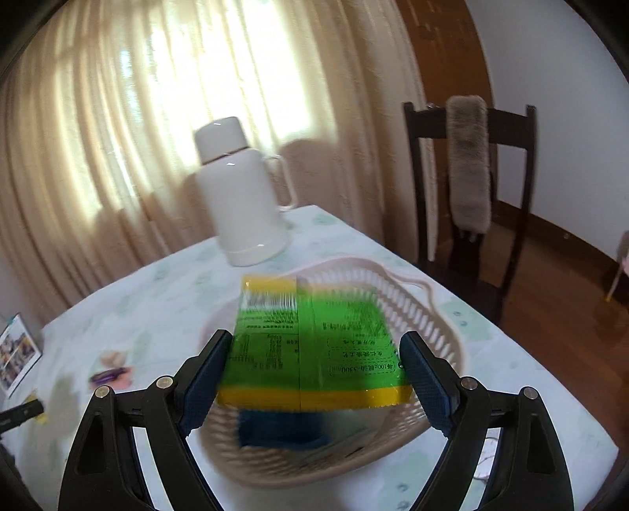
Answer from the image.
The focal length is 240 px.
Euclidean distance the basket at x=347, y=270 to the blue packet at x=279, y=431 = 6 inches
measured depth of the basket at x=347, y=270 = 8 inches
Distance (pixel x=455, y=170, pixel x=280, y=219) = 18 inches
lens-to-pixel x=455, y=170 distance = 20 inches
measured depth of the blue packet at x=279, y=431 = 4 inches
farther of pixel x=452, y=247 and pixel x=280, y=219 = Pixel x=452, y=247
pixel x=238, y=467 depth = 4 inches
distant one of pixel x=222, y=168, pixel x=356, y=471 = Pixel x=222, y=168
